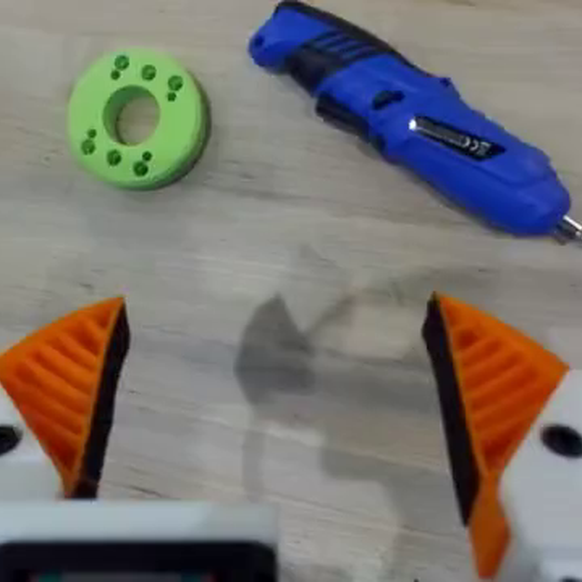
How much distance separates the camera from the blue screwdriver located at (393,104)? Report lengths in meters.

0.326

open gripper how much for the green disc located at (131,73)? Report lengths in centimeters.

9.0

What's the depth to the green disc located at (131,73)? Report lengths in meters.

0.372

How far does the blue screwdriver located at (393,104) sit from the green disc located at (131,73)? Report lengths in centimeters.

16.5

